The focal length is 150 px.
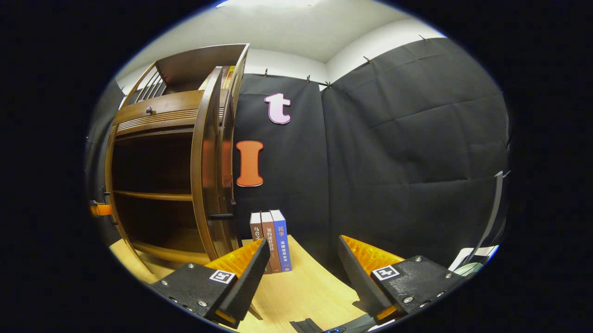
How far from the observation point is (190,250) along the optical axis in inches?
16.97

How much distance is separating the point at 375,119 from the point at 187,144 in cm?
107.5

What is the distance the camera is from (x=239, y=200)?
89.7 centimetres

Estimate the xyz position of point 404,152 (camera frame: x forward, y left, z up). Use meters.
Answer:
(0.619, -0.548, 0.106)

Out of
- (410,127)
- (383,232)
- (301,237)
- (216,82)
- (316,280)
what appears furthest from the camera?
(301,237)

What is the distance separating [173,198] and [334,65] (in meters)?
2.802

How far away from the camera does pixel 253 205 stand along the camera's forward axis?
921 mm

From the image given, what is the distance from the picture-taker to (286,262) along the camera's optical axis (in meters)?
0.470

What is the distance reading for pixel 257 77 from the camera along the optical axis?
101.1cm

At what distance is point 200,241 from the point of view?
528 mm

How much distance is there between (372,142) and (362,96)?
0.396 metres

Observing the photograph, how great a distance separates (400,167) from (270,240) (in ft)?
2.379

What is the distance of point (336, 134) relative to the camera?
1.092 metres

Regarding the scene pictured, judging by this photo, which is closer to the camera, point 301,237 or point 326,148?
point 301,237

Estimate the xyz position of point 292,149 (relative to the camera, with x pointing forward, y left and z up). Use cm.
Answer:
(103.8, 4.6, 16.8)

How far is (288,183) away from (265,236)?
574mm

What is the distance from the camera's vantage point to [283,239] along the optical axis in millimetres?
466

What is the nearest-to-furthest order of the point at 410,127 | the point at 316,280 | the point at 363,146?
the point at 316,280 → the point at 410,127 → the point at 363,146

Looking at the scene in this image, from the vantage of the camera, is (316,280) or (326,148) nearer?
(316,280)

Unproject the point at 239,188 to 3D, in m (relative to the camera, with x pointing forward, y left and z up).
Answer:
(0.903, 0.387, -0.138)

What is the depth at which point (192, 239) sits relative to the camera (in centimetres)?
53.2

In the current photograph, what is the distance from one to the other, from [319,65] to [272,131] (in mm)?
2160

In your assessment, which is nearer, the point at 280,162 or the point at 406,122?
the point at 406,122
